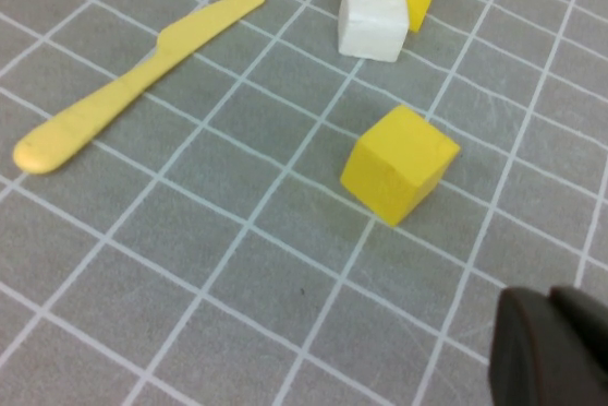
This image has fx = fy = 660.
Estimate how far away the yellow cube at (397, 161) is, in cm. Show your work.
Physical size ≈ 4.8 cm
Endpoints: (363, 202), (429, 125)
Apparent size = sqrt((429 - 363)^2 + (202 - 125)^2) = 101 px
Distance = focal length * physical size / apparent size = 660 * 4.8 / 101 = 31.4 cm
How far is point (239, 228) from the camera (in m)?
0.301
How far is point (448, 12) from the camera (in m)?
0.422
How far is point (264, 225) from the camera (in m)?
0.304
